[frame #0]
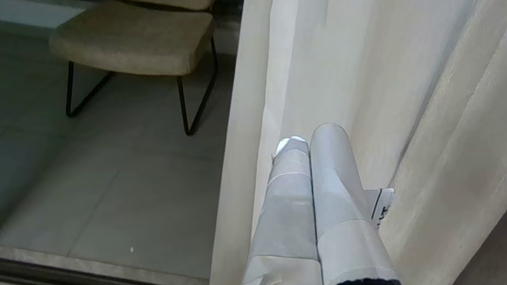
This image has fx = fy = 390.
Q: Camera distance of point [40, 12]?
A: roughly 2.26 metres
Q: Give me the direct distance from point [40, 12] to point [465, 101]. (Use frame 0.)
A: roughly 2.48 metres
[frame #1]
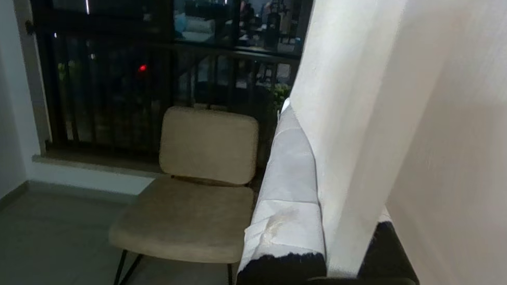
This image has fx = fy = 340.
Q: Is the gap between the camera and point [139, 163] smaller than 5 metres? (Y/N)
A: Y
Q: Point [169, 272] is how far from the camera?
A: roughly 1.74 metres
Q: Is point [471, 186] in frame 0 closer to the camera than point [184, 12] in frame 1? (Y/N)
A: Y
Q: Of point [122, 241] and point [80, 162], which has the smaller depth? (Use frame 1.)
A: point [122, 241]
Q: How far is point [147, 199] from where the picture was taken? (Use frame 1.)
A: roughly 1.66 metres
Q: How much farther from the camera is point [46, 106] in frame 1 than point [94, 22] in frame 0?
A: 0.36 metres
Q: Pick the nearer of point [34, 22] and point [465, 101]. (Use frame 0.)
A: point [465, 101]
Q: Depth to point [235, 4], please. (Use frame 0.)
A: roughly 2.10 metres
